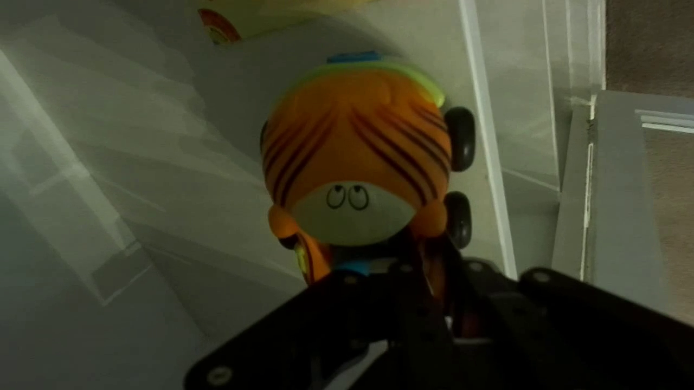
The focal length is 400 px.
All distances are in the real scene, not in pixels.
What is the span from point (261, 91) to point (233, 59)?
0.02 meters

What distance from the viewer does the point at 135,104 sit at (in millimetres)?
308

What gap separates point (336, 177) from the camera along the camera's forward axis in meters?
0.14

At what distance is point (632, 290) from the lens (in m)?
0.35

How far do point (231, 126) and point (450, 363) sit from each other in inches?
9.22

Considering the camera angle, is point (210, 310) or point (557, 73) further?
point (557, 73)

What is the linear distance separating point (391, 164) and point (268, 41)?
4.88 inches

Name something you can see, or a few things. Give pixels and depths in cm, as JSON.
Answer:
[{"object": "bright orange toy car", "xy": [358, 157], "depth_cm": 13.9}]

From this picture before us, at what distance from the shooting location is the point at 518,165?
1.633 ft

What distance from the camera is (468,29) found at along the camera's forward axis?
0.17 metres

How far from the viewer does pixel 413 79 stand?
150mm

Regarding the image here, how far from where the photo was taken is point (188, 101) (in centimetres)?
27.8

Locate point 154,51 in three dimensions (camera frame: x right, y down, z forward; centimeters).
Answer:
(-13.0, -9.7, 26.5)

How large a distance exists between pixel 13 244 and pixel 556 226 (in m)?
0.57

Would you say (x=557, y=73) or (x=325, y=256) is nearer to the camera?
(x=325, y=256)

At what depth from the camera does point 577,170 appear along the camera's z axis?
1.753 feet

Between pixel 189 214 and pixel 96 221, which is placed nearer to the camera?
pixel 189 214

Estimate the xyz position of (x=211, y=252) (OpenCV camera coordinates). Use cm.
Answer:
(-13.7, 5.5, 39.3)
